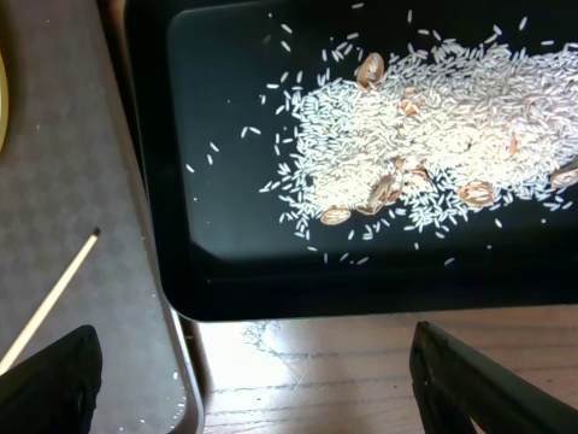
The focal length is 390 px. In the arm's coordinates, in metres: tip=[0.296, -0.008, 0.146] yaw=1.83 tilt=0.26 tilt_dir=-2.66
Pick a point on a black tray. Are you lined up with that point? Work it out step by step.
Black tray: at (242, 273)
Going straight down, the gripper lands at: (264, 228)
Gap right in the picture ≈ -0.014 m
Gap up in the picture ≈ -0.030 m
Picture right, in the arm's axes = (cos(yaw), sin(yaw)) = (cos(1.83), sin(1.83)) = (-0.256, 0.967)
Picture up, in the arm's axes = (-sin(yaw), cos(yaw)) = (-0.967, -0.256)
Move = gap right × picture right + gap up × picture up = -0.014 × (-0.256, 0.967) + (-0.030) × (-0.967, -0.256) = (0.033, -0.006) m
Goal = tip + move = (0.296, -0.008) + (0.033, -0.006) = (0.329, -0.014) m
Length of the move = √(0.033² + (-0.006)²) = 0.034 m
Lined up (within 0.02 m)? 0.034 ≥ 0.02, so no
